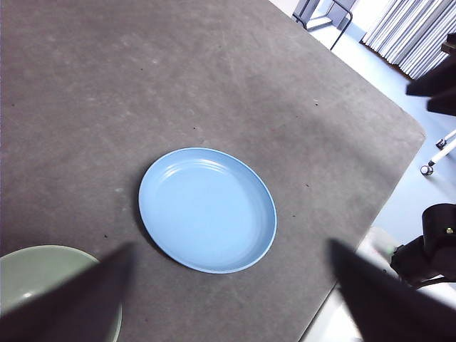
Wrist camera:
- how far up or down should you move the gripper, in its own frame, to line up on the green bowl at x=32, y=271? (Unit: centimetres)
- 13.7 centimetres down.
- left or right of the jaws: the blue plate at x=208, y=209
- Left.
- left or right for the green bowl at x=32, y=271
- Left.
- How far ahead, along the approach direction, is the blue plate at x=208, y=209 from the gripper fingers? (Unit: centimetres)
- 31.5 centimetres.
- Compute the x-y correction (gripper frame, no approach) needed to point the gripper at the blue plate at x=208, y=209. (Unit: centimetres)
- 3.7 centimetres to the left and 14.6 centimetres down.
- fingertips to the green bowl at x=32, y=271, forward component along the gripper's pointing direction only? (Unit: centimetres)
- 16.6 centimetres.
